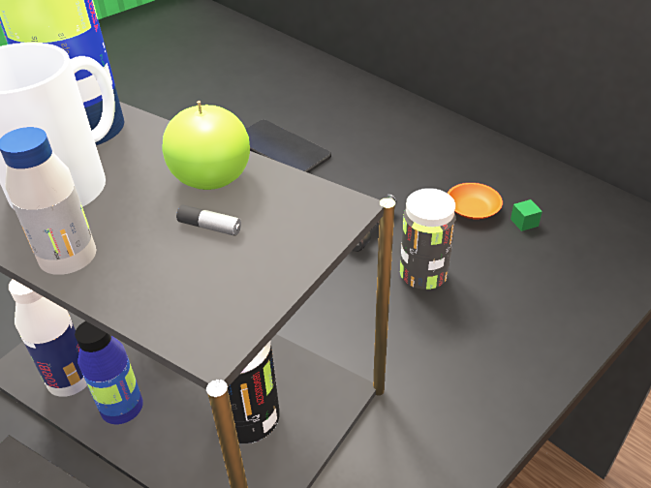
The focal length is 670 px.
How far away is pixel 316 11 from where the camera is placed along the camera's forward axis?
1.298 meters

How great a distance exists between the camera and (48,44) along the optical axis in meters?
0.555

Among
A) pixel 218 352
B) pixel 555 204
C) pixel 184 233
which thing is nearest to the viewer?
pixel 218 352

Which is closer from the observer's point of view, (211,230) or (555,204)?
(211,230)

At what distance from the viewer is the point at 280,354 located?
76.0cm

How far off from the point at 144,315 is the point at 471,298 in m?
0.472

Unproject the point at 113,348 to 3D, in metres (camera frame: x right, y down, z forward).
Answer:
(-0.201, 0.099, 0.647)

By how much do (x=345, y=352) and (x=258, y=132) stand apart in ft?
1.548

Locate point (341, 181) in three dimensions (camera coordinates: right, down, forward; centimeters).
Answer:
(2.4, -9.4, 101.3)

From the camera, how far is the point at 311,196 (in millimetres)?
564

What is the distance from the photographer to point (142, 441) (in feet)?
2.246

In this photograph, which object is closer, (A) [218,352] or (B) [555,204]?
(A) [218,352]

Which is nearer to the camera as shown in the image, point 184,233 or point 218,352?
point 218,352

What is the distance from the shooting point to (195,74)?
4.168 feet

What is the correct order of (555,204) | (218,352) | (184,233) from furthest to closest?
(555,204)
(184,233)
(218,352)

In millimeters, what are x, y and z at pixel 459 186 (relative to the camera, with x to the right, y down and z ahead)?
(195, -84, 970)

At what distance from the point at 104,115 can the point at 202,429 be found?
325 millimetres

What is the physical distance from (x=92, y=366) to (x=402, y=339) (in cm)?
34.1

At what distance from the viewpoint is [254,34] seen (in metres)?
1.391

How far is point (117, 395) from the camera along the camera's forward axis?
0.671m

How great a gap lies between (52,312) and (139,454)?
6.44 inches

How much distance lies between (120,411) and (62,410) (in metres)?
0.075

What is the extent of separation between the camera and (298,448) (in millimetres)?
672
